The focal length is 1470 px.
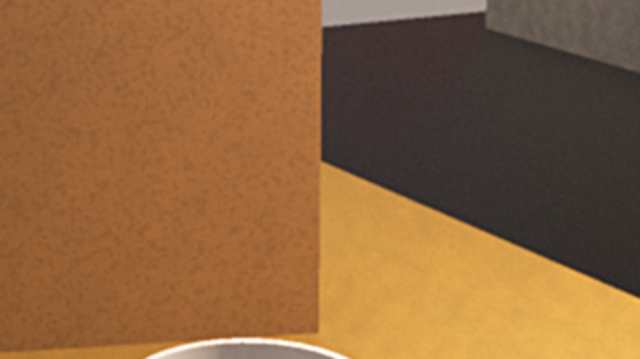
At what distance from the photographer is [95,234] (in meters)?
0.829

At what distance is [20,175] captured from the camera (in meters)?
0.810

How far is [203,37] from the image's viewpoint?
0.813 metres

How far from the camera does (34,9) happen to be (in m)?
0.788

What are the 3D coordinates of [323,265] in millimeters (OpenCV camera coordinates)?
(2, 57, 994)

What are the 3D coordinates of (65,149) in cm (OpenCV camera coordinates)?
(-14.2, -1.7, 81.2)

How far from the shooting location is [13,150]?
2.643ft

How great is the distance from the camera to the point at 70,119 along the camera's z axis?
31.82 inches

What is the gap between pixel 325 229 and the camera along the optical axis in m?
1.073

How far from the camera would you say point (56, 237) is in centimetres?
82.4

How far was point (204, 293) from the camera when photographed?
33.60 inches
